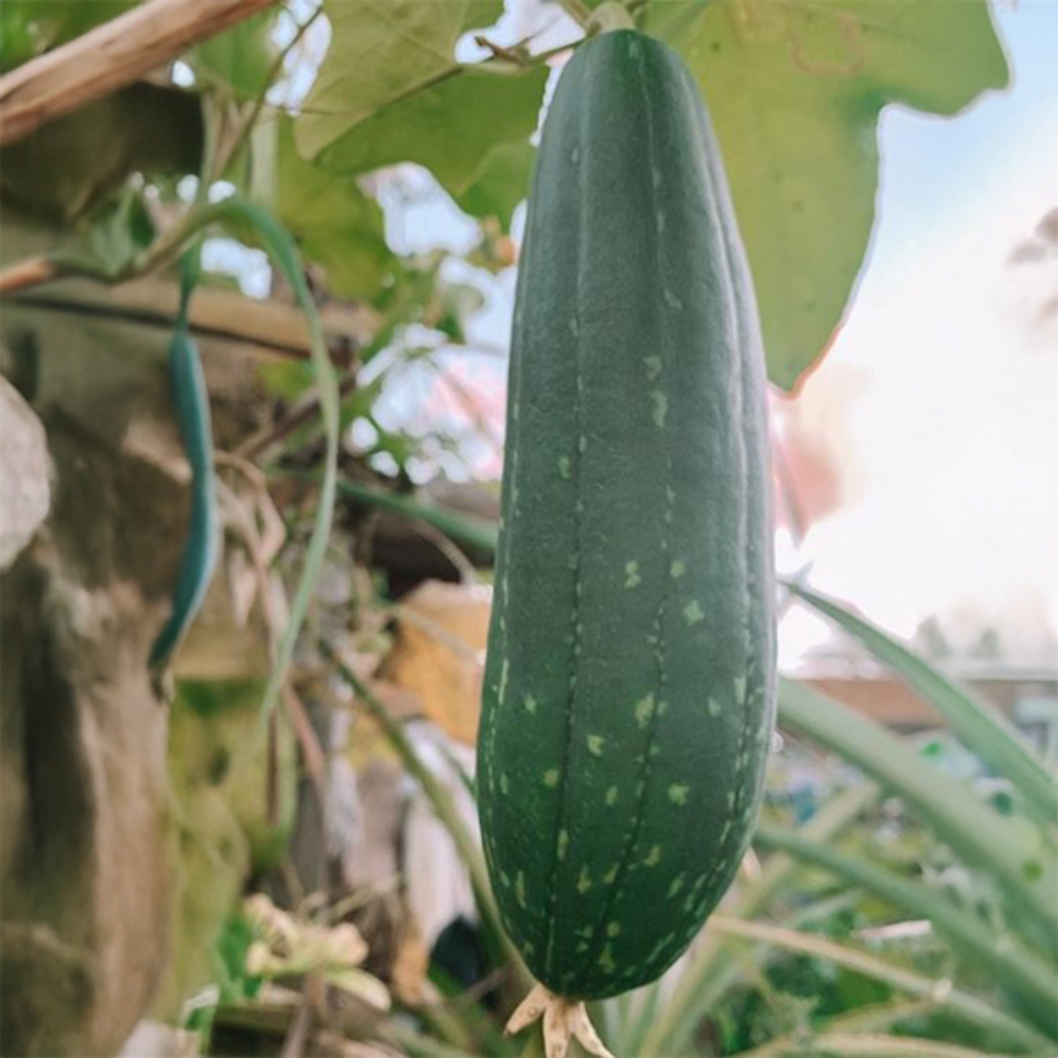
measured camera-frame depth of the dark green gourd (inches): 21.4
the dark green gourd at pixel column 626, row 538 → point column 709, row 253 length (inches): 3.6
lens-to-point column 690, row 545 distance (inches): 21.4
